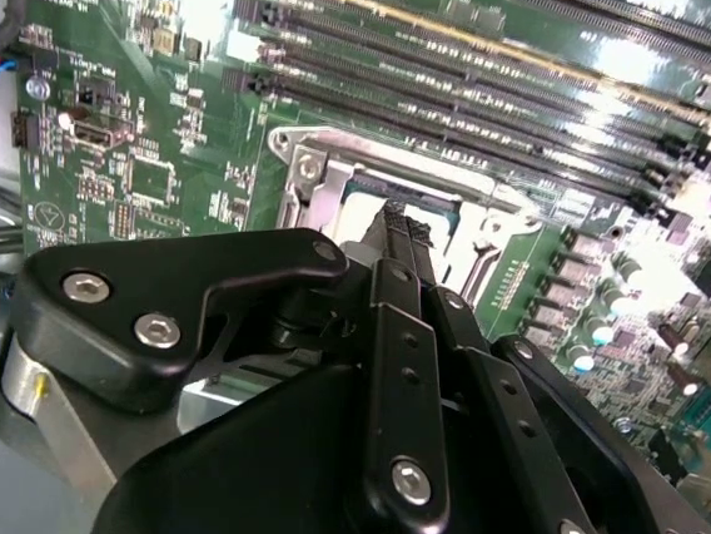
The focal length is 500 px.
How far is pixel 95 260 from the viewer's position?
0.078 meters

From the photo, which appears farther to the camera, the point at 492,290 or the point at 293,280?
the point at 492,290

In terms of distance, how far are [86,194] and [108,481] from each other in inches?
6.30

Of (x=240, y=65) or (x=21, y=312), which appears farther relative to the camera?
(x=240, y=65)

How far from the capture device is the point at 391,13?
153 millimetres

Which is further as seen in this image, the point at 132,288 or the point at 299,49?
the point at 299,49

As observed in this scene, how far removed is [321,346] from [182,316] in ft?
0.130

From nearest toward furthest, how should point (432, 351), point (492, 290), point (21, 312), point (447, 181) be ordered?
point (21, 312) → point (432, 351) → point (447, 181) → point (492, 290)

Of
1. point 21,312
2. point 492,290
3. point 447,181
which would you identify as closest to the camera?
point 21,312

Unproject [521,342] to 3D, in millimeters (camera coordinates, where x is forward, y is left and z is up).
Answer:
(122, -41, -19)

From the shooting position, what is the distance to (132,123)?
178 millimetres

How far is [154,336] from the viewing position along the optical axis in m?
0.070

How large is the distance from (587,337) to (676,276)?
1.57 inches

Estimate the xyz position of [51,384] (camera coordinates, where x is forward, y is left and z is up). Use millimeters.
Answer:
(70, 43, -17)

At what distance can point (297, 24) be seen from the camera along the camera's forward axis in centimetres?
15.4

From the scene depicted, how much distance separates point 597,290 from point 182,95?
17.0cm

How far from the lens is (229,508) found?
0.187 feet

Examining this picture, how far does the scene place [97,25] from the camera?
0.165 m

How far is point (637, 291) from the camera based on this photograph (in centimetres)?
19.0

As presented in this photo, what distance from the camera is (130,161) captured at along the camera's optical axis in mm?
185

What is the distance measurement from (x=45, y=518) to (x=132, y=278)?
5.30 inches

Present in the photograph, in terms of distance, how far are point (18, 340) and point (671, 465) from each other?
0.242 metres

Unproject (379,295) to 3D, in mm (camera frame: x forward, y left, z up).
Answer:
(106, -5, -6)
